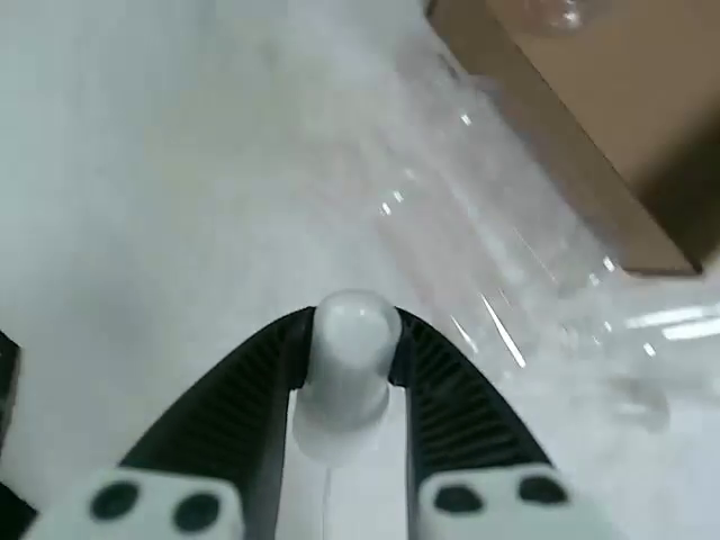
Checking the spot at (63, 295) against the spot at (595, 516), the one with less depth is the spot at (595, 516).
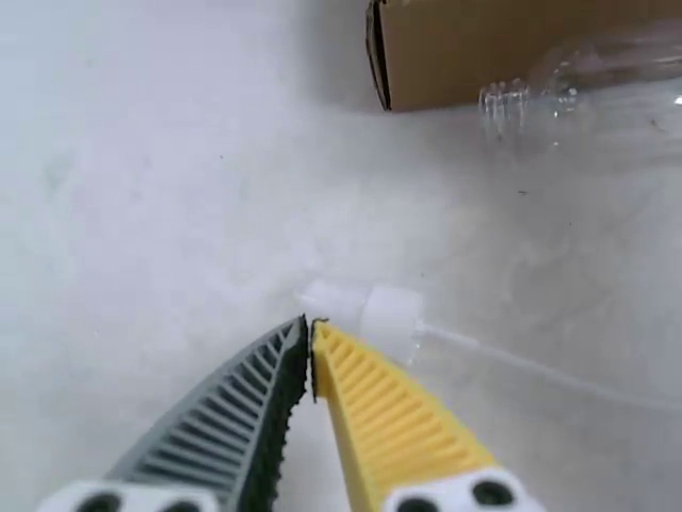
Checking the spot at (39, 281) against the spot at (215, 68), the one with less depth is the spot at (39, 281).
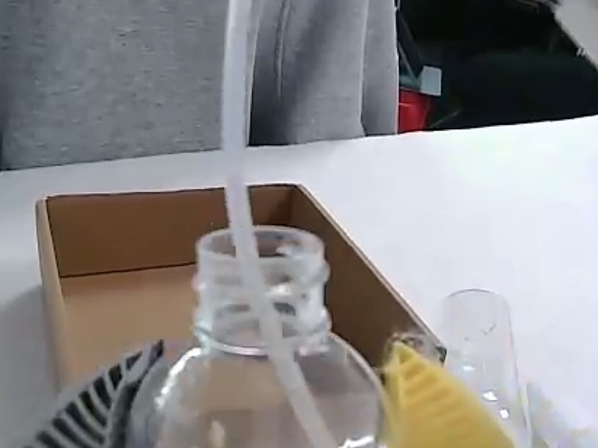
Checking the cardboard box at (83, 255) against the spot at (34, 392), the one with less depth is the spot at (34, 392).
